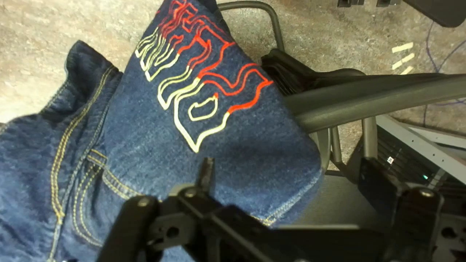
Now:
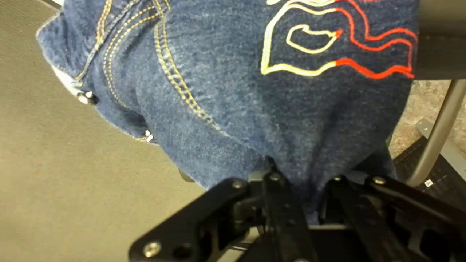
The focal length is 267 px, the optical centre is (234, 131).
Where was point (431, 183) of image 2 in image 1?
[393, 159]
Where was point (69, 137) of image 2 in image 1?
hidden
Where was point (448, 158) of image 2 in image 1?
[396, 133]
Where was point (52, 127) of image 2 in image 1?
hidden
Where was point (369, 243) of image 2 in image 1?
on the gripper
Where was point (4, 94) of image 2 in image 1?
out of view
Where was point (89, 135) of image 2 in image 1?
hidden
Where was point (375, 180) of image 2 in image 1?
on the gripper
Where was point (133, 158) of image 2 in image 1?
hidden
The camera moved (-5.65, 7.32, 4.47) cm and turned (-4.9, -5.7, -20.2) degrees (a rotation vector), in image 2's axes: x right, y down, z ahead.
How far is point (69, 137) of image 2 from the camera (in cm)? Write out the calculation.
Same point in image 1: hidden, so can't triangulate
Estimated depth ≈ 147.2 cm
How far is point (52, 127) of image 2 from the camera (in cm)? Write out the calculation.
Same point in image 1: hidden, so can't triangulate
Estimated depth ≈ 145.1 cm
